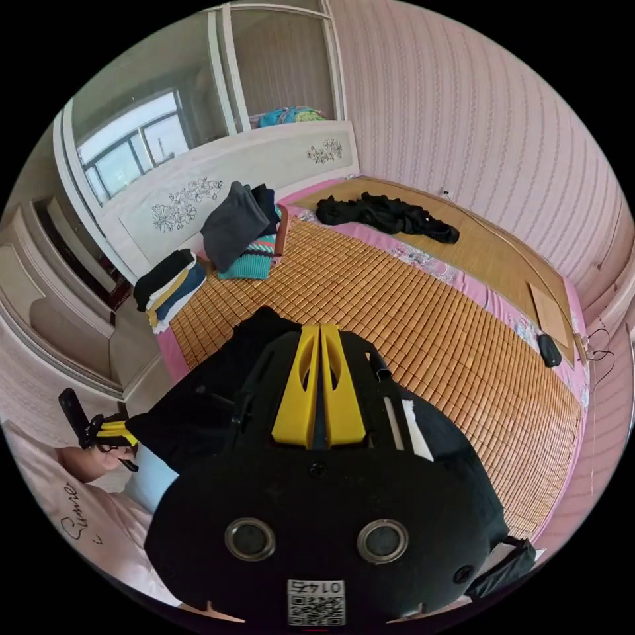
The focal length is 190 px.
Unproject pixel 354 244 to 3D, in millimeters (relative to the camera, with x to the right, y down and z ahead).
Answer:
(140, -314, 690)

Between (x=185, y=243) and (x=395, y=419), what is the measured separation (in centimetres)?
103.6

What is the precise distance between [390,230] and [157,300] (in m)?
0.981

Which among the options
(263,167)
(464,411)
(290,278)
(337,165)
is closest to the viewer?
(464,411)

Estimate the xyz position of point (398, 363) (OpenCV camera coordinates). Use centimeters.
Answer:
(19.4, 9.7, 42.7)

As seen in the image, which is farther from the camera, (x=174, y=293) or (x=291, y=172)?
(x=291, y=172)

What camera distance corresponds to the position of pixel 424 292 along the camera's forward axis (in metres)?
0.536

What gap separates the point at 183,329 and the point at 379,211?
3.089 feet

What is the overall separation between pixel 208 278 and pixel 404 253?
0.792 m

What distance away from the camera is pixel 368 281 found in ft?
1.894

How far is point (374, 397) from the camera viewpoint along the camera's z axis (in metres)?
0.070

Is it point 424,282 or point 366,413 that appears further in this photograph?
point 424,282

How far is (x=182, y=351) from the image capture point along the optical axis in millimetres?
502

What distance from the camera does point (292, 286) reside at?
0.591m

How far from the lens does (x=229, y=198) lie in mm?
473

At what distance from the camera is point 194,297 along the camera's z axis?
624 mm

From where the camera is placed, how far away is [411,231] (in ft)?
2.347

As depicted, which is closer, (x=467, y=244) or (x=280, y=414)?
(x=280, y=414)

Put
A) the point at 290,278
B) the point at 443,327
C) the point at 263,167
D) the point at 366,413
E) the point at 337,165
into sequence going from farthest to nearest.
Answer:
the point at 337,165
the point at 263,167
the point at 290,278
the point at 443,327
the point at 366,413

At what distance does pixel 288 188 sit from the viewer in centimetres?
96.0

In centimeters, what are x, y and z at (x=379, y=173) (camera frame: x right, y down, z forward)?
(48.3, -120.7, 116.3)

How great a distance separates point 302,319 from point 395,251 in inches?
18.03

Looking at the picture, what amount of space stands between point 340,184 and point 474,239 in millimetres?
956
